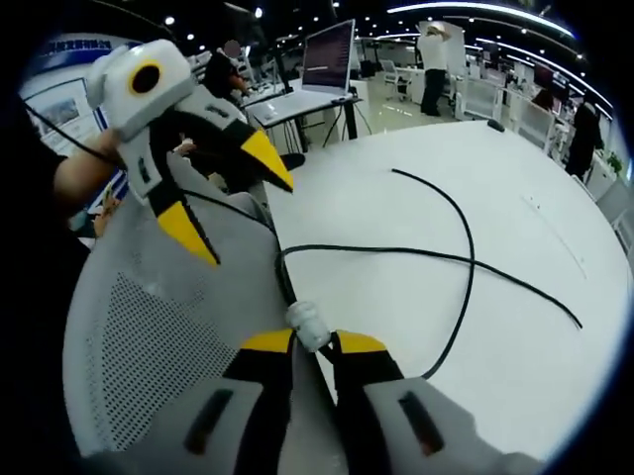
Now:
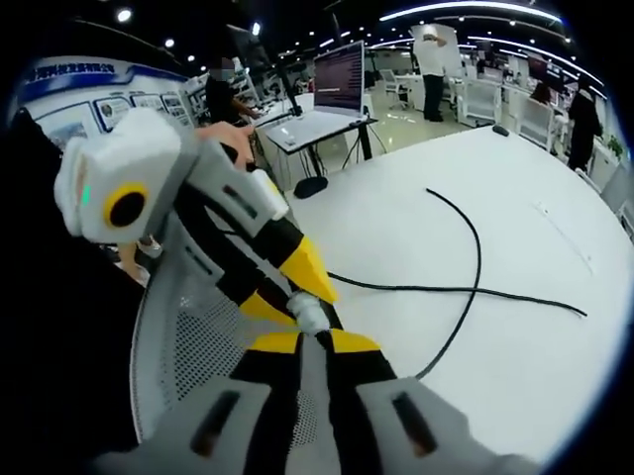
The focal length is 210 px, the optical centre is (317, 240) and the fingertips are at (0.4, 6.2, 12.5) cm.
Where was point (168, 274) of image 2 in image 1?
[117, 225]
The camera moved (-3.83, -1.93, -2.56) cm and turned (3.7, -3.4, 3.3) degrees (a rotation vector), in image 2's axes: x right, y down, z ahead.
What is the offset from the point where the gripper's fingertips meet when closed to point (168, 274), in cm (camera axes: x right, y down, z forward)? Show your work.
Same point in image 1: (117, 225)
Lens distortion: too large to triangulate
Depth ≈ 16.1 cm
Right of the camera ≈ -14.1 cm
Down from the camera ≈ 3.3 cm
Offset = (right, down, depth) - fingertips = (-14.1, 3.3, 16.1) - (0.4, 6.2, 12.5) = (-14.5, -2.9, 3.6) cm
Is that point where the fingertips would close? no
